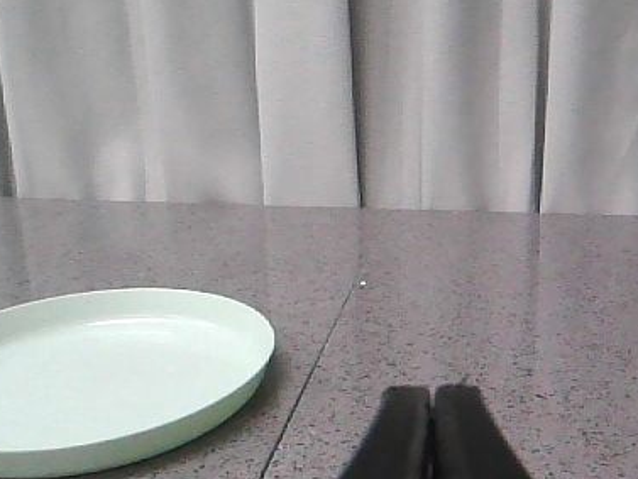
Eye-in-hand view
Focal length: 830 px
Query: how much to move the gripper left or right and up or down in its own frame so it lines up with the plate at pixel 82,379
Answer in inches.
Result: Go 7.3 in left and 6.4 in down.
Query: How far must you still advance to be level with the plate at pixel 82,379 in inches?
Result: 11.5 in ahead.
